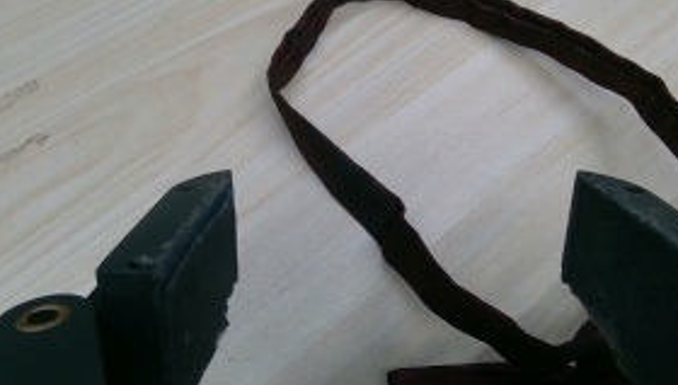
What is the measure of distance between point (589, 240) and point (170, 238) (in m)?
0.070

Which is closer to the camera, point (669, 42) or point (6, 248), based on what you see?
point (6, 248)

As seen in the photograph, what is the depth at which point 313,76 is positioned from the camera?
0.630ft

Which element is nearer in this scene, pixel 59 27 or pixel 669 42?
pixel 669 42

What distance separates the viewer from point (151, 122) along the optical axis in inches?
7.38

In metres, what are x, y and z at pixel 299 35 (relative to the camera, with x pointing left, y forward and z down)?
(0.015, 0.195, -0.059)

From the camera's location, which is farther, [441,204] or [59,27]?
[59,27]

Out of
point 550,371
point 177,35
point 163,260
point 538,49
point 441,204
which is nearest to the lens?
point 163,260

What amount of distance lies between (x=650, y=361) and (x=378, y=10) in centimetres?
16.4

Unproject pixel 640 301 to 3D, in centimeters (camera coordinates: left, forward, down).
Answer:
(-4.5, 7.8, 1.6)

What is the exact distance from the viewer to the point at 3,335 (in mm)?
66

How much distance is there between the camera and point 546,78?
184mm

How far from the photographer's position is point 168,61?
20.1 centimetres

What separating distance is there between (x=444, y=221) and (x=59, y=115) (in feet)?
0.466

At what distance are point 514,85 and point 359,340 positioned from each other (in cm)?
10.4

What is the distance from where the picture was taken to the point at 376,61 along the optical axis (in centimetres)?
19.3

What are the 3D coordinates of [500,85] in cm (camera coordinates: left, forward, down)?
(-5.7, 18.4, -3.8)

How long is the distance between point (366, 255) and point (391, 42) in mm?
86

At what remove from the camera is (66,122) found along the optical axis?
190 mm

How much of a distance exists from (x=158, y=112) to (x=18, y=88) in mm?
59

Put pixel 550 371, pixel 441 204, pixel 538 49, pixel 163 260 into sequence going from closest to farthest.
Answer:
pixel 163 260
pixel 550 371
pixel 441 204
pixel 538 49

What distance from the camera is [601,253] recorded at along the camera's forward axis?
8.8 cm

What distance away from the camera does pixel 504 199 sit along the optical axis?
6.41 inches
